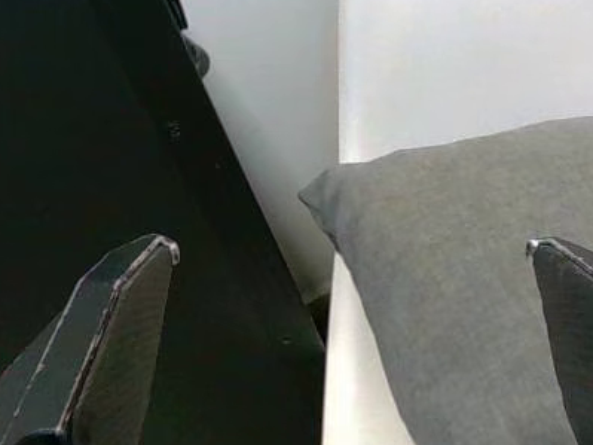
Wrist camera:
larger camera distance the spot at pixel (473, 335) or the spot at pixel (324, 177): The spot at pixel (324, 177).
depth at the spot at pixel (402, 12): 37.3 cm.
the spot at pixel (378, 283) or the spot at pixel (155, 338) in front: The spot at pixel (155, 338).
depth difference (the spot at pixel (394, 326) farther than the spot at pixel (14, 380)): 21.6 cm.
